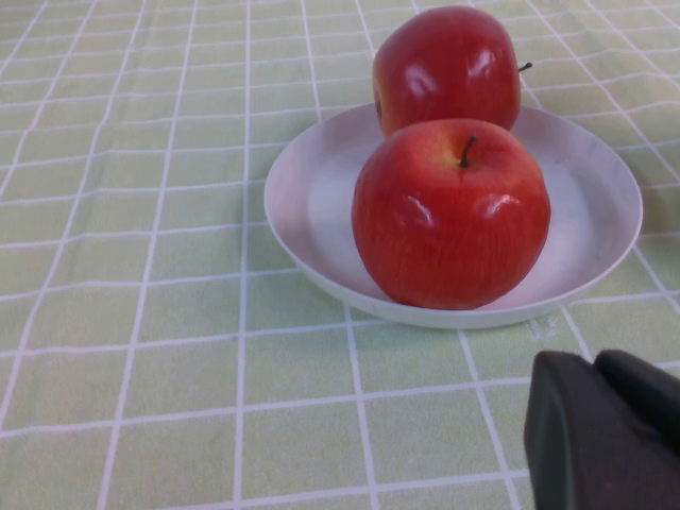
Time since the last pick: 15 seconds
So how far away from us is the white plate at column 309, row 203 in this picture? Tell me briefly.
35.5cm from the camera.
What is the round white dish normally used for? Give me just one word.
Serving
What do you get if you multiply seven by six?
Seven multiplied by six is 42.
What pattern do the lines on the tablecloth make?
The pale lines form a grid of squares across the green cloth.
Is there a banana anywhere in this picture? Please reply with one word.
No
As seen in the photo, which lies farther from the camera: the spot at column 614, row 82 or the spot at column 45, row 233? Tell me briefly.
The spot at column 614, row 82 is further away.
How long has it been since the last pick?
It has been 15 seconds since the last pick.
